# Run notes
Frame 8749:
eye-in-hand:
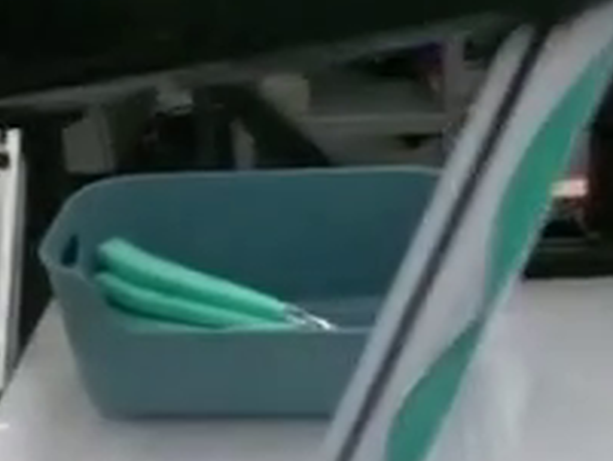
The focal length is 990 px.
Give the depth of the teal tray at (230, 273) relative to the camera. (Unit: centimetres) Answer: 54.9
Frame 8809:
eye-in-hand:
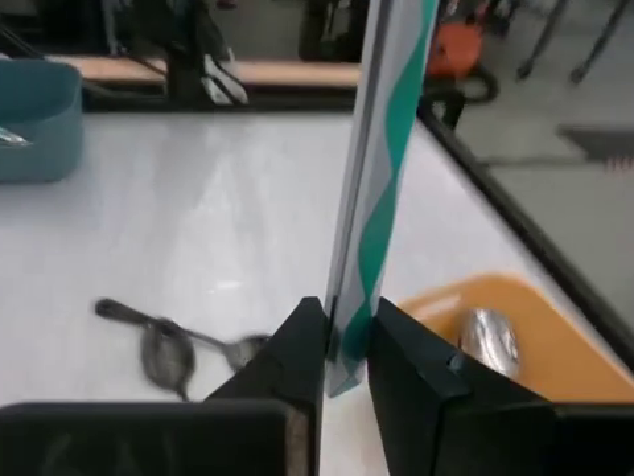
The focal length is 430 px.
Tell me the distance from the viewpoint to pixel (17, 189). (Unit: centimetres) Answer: 43.4
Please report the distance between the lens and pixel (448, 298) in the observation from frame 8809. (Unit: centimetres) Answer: 33.3
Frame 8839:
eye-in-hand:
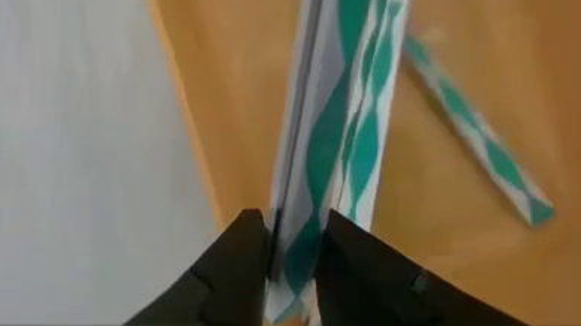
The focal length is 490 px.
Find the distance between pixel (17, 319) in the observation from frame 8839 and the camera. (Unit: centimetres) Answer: 21.4
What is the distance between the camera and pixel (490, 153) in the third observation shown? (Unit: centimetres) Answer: 19.6
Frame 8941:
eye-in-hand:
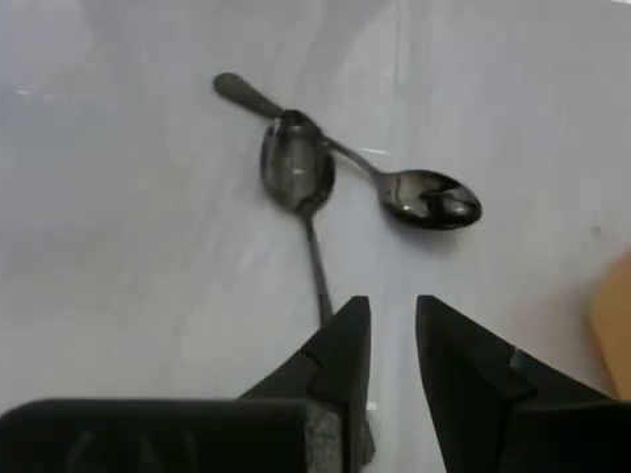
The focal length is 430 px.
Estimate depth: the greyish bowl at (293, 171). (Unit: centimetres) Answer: 22.3
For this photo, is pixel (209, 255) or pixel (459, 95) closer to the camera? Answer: pixel (209, 255)
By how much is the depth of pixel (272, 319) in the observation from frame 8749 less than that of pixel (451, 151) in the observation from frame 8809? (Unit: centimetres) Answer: 13.8
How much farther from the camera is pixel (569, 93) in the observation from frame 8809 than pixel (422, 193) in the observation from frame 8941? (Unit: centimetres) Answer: 320.0
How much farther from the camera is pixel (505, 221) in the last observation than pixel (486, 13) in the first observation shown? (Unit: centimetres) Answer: 14.0
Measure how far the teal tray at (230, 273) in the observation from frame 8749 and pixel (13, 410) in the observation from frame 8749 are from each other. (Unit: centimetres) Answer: 14.3
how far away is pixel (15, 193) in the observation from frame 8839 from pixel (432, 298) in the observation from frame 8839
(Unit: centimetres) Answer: 20.2
